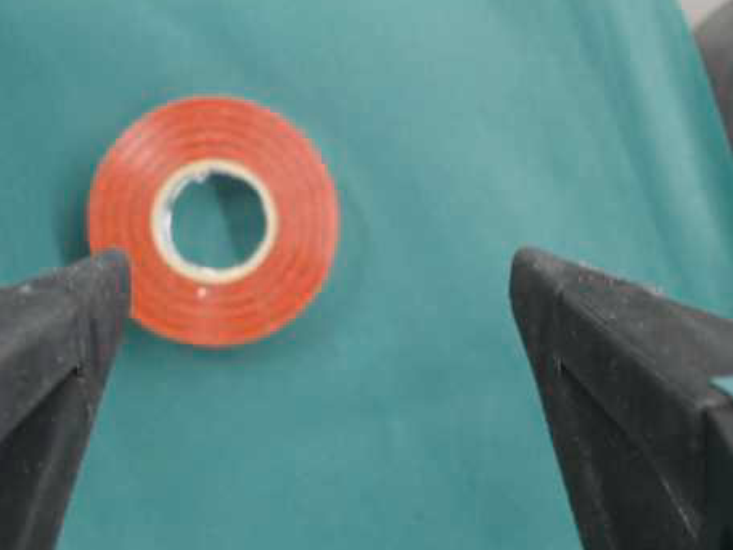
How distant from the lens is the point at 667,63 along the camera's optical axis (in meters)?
0.34

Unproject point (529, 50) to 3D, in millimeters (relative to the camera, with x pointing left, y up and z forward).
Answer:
(-53, 73, 333)

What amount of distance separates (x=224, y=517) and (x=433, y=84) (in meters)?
0.15

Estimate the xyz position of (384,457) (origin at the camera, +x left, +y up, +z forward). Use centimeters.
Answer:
(-0.6, -5.9, 33.3)

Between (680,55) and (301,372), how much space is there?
161 millimetres

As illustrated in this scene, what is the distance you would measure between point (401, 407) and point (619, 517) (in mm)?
205

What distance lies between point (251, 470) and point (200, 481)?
0.02 meters

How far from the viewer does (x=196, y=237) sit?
0.32 metres

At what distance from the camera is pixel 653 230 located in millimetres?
338

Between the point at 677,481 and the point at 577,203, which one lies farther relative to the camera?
the point at 577,203

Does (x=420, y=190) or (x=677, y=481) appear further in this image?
(x=420, y=190)

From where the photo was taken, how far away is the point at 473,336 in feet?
1.10

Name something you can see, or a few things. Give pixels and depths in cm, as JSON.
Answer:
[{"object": "orange tape", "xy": [212, 219], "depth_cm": 32.3}]

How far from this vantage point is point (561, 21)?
0.33 meters

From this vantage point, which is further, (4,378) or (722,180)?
(722,180)

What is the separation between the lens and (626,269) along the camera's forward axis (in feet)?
1.11

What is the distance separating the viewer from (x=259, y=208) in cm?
32.3

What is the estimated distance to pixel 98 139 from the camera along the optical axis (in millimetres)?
323
